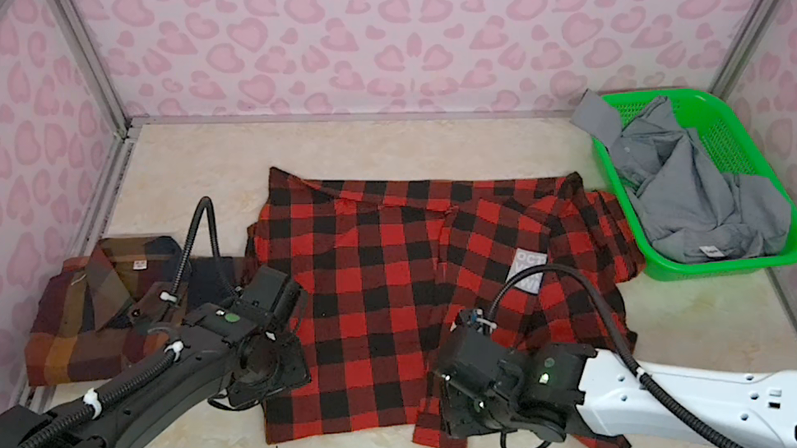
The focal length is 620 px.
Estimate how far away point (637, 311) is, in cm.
95.5
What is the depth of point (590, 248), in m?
1.024
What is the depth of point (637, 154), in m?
1.114
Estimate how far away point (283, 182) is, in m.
1.108
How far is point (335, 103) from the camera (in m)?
1.242
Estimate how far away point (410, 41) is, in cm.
113.0
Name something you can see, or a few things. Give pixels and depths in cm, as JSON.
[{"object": "grey shirt", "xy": [697, 210], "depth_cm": 104.0}]
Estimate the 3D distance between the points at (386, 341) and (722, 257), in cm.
54.8
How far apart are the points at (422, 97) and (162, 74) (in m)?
0.506
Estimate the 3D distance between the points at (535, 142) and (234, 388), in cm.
71.7
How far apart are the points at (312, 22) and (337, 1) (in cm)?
6.6
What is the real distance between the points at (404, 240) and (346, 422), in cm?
31.0
